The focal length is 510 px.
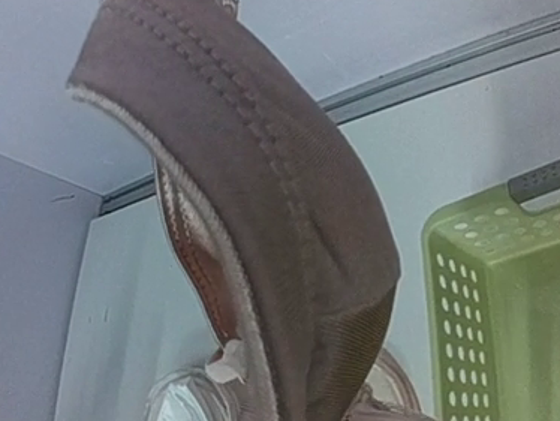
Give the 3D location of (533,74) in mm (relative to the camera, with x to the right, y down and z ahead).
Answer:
(212, -115, 385)

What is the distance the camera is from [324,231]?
0.275 feet

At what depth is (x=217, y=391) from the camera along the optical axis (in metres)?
0.476

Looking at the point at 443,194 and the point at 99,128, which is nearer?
the point at 443,194

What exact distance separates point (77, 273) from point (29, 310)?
122 mm

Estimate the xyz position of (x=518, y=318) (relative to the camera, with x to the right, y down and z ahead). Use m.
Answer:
(0.168, 0.076, 0.331)

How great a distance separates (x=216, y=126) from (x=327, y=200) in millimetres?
23

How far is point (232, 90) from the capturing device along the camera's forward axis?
0.077 meters

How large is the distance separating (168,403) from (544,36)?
51.3cm

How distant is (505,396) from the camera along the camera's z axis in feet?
1.042

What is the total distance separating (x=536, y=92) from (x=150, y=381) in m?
0.554

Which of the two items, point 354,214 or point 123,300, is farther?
point 123,300

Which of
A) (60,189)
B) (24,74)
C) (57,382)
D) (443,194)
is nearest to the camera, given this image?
(443,194)

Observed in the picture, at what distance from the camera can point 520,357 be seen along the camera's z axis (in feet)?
1.050

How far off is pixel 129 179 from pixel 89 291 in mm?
213

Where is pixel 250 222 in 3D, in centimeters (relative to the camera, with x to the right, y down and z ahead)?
(-0.4, 0.2, 7.5)

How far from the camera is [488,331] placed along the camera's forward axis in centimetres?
33.6

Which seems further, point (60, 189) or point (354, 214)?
point (60, 189)

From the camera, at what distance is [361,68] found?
0.524 metres

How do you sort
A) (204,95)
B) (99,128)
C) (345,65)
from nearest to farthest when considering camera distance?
1. (204,95)
2. (345,65)
3. (99,128)

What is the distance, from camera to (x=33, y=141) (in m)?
0.785

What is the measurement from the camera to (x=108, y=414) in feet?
2.247
